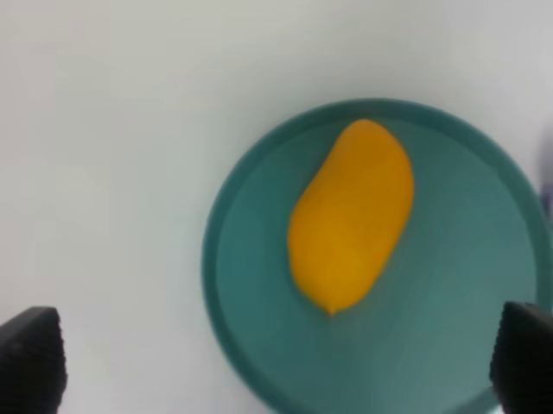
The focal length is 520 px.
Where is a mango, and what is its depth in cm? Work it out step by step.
Position in the image: (350, 216)
Edges: (306, 189), (394, 245)
Size in the image = √((394 − 306)² + (245 − 189)²) = 104 px
Physical size ≈ 6.2 cm
Distance = focal length × physical size / size in the image = 520 × 6.2 / 104 = 31.0 cm
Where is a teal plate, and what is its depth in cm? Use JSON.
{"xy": [467, 208], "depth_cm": 35.2}
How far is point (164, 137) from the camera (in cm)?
37.8
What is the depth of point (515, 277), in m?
0.342
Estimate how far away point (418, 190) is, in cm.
35.5
